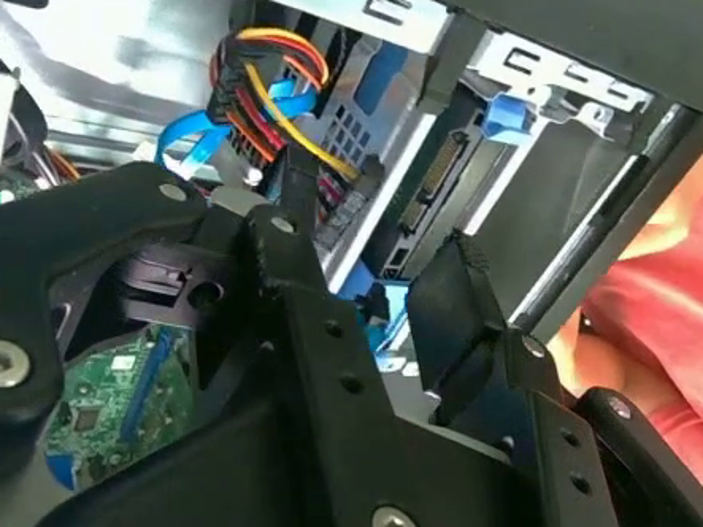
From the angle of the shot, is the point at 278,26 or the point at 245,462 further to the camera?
the point at 278,26

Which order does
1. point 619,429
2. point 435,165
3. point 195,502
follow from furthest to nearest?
point 435,165 > point 619,429 > point 195,502

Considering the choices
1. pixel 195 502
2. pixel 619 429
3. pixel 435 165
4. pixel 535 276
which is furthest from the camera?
pixel 535 276

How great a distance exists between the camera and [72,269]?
0.259 feet

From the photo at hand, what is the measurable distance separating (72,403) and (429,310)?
0.326m

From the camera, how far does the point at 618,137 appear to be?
0.715 ft

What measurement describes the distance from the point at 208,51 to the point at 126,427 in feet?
0.864

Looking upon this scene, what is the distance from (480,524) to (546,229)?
193 millimetres

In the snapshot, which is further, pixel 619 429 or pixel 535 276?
pixel 535 276

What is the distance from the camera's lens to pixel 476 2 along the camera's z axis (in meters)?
0.144

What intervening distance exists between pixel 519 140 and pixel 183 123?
0.340 feet

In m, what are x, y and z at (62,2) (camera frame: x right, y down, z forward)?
(-0.122, -0.111, 0.259)

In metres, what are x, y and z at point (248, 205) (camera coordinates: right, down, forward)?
(-0.020, -0.011, 0.123)

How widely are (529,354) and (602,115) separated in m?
0.124

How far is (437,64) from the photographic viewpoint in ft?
0.506

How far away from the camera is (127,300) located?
0.100 metres

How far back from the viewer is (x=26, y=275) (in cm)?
7.4

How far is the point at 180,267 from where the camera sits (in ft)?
0.334

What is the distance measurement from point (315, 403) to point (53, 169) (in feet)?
0.629

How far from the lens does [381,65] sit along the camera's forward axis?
21.6 cm

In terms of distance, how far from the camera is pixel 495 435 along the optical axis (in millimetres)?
102

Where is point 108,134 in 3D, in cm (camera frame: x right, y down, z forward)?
(-12.1, -6.4, 30.7)

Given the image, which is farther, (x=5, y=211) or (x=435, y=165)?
(x=435, y=165)
